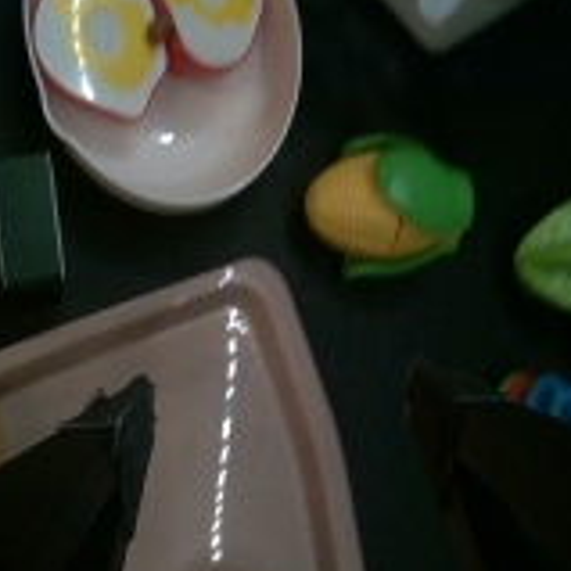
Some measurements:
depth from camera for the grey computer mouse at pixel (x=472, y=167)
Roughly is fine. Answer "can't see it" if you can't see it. can't see it
At which pixel can you see a yellow-green toy, and how far away, in mm? Answer "can't see it" if you can't see it. (x=386, y=206), 274 mm
How far is the pink tray at pixel (x=170, y=504) away from point (x=317, y=562)? Roughly is fine. Answer "can't see it" if you can't see it. Taking depth into account, the pink tray at pixel (x=170, y=504) and point (x=317, y=562) are 73 mm apart.
how far away is point (x=565, y=382) from point (x=565, y=547)
Roughly is fine. distance from point (x=565, y=547) to point (x=565, y=382) is roughly 287 mm
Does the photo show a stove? Nope
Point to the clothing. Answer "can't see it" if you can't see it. can't see it
does the camera sit more than 200 mm from the pink bowl at pixel (x=166, y=109)
Answer "can't see it" if you can't see it. Yep
